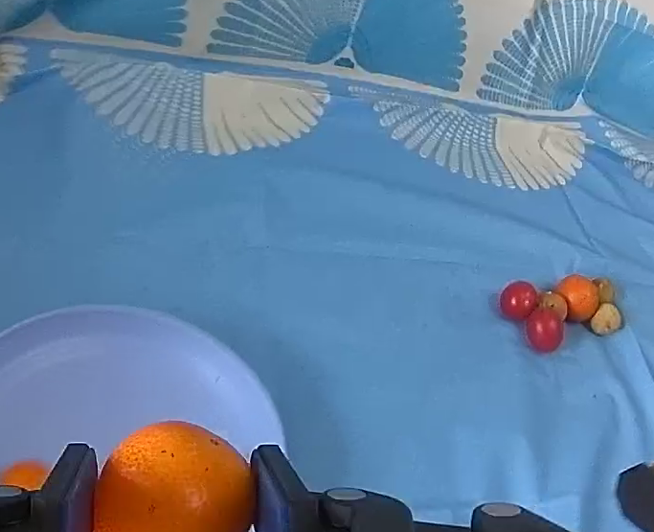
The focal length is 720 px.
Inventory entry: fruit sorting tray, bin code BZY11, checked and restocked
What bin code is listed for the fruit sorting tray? The bin code listed is BZY11.
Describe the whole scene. A blue cloth with a fan-shaped pattern along its far part covers the surface. At the lower left, dark gripper fingers hold an orange fruit in front of a pale round plate, with another orange item partly visible at the left edge. On the right, a small group of red, orange and yellowish-green round items sits on the cloth.
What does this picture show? A dark gripper holds an orange fruit by a pale plate on a blue cloth, with a small cluster of round, fruit-like items off to the right.
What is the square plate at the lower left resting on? The plate is round; it's on a blue cloth.
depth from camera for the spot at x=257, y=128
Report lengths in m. 0.626 meters
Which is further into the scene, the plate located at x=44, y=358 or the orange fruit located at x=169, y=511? the plate
